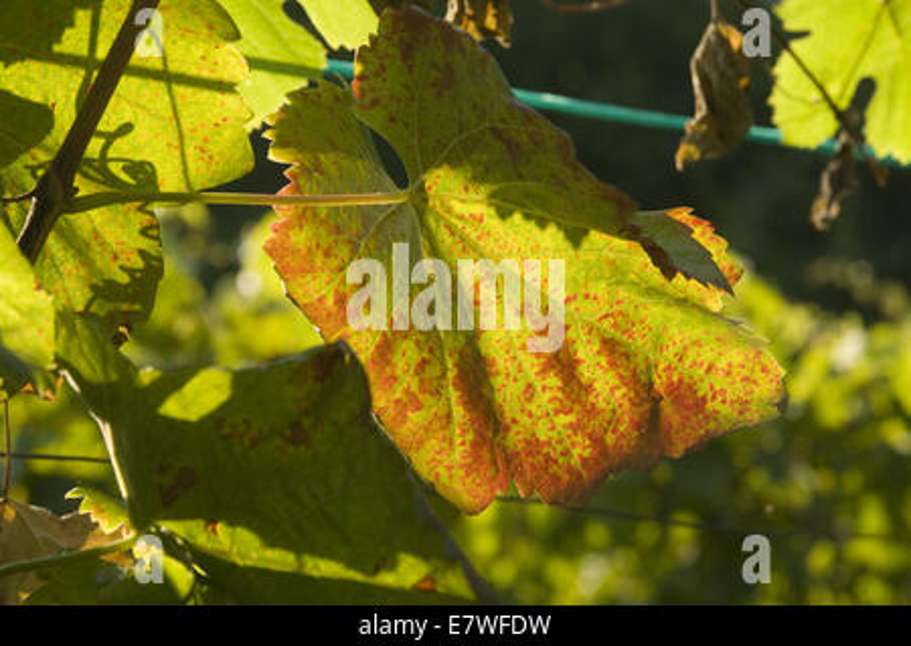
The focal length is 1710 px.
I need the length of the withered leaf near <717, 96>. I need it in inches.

1.8 inches

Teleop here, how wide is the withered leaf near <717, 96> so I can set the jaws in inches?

0.7 inches

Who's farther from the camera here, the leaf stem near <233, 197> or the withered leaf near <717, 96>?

the withered leaf

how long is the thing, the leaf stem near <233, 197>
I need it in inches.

3.2 inches

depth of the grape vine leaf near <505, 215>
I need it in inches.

17.5 inches

